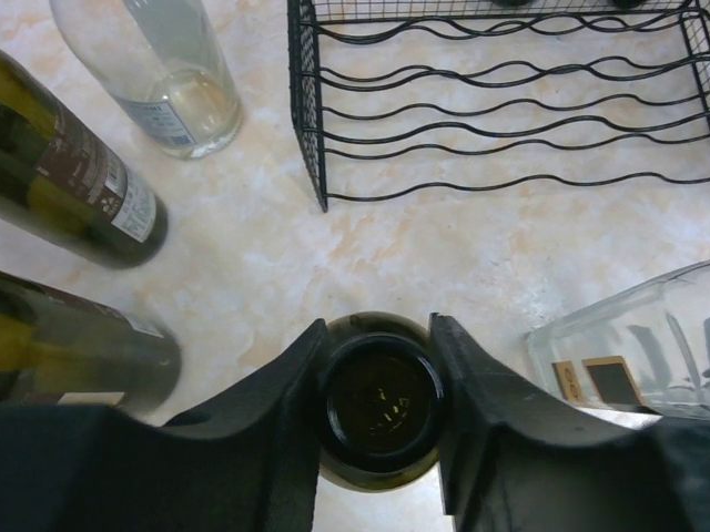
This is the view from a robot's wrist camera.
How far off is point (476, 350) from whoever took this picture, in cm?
11.2 cm

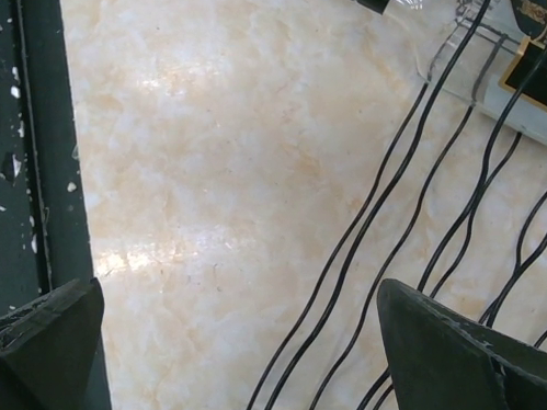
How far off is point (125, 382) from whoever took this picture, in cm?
34.2 cm

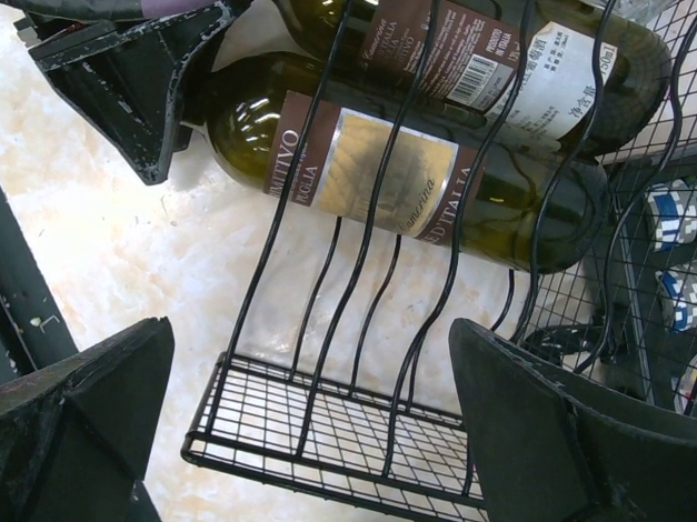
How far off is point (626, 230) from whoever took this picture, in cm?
29.9 cm

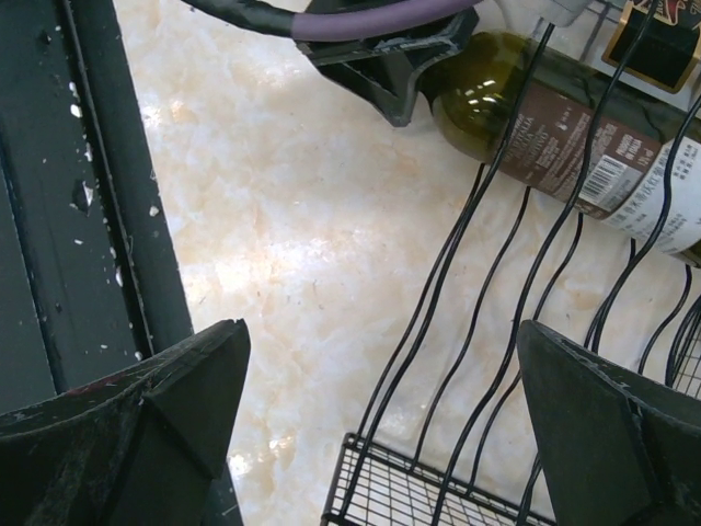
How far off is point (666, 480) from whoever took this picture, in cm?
6.5 cm

